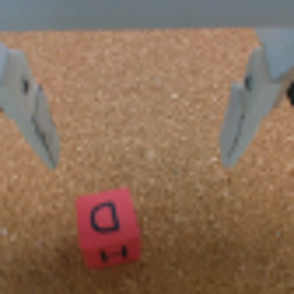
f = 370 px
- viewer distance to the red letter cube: 9 inches.
